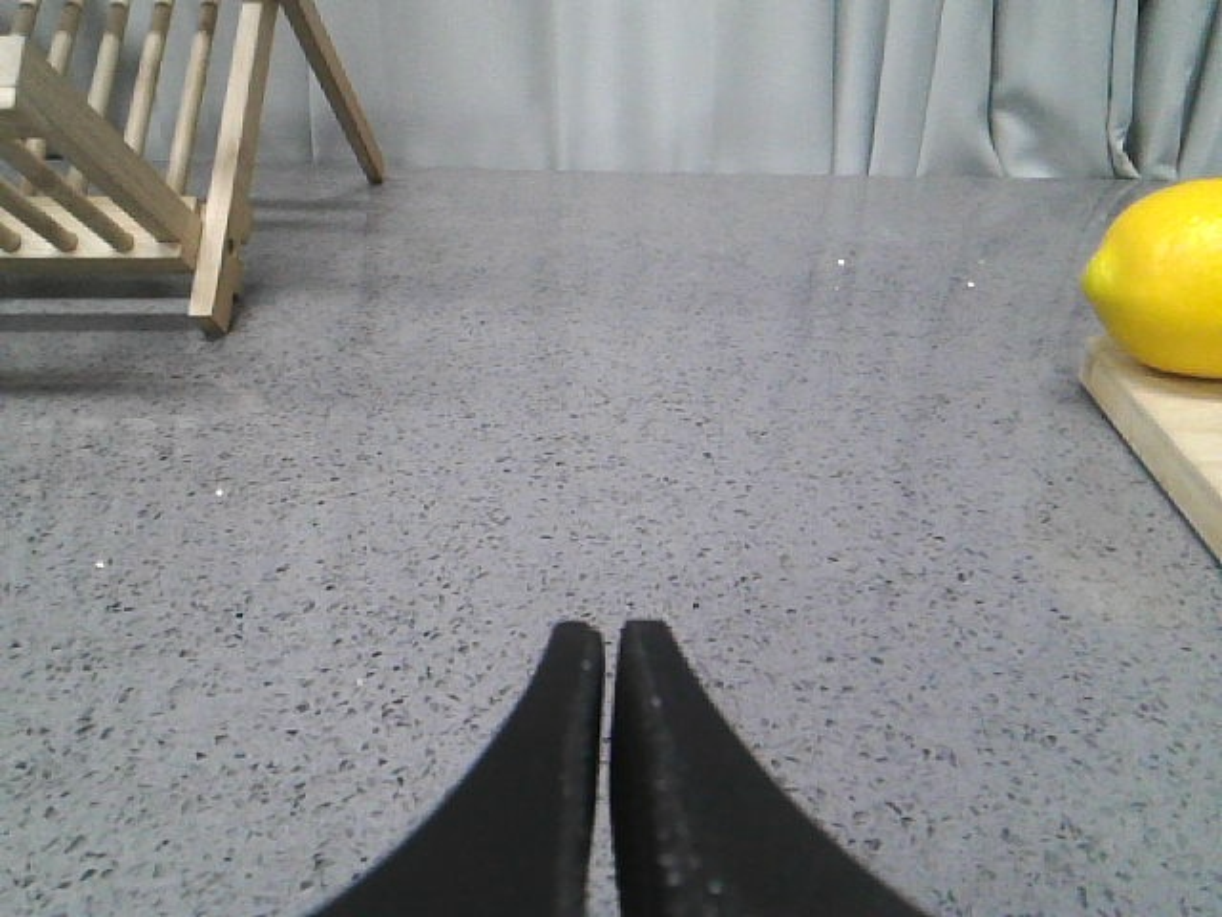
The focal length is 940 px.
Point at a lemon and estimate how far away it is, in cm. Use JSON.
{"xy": [1152, 281], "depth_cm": 29.5}
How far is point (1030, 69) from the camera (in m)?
0.634
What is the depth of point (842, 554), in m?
0.262
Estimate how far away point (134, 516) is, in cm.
28.1
